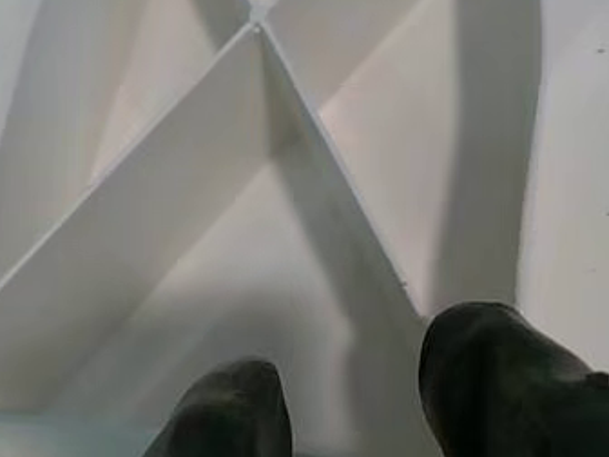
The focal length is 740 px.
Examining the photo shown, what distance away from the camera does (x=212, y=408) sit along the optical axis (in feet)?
0.26

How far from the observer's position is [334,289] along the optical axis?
0.14m

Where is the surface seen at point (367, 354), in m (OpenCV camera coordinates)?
(0.012, 0.024, 0.136)

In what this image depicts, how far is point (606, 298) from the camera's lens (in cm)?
12.6

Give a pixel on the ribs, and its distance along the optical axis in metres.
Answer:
(254, 35), 0.149 metres

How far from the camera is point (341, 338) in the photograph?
140 millimetres

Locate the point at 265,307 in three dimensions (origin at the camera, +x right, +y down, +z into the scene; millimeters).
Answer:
(-8, 16, 147)

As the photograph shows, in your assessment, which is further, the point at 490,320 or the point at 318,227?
the point at 318,227

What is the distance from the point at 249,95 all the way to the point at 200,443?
93mm

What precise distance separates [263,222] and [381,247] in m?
0.03

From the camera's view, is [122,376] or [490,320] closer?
[490,320]

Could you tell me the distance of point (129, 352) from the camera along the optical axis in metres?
0.15

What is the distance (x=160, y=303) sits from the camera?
153 mm

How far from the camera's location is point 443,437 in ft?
0.30

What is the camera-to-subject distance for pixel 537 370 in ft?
0.25

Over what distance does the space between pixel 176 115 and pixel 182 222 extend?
2.3cm

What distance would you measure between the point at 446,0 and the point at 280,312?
82 mm
